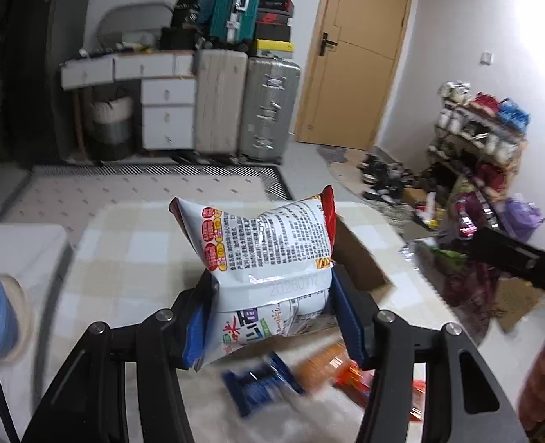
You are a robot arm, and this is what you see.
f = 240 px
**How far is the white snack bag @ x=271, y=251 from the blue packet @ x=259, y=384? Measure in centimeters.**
32.2 cm

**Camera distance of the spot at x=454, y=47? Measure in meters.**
1.652 m

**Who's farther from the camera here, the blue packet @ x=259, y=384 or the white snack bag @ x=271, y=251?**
the blue packet

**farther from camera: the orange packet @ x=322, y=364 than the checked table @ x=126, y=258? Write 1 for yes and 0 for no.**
0

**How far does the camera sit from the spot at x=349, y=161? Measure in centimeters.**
287.1 cm

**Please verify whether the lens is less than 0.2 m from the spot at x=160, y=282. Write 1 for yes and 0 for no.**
0

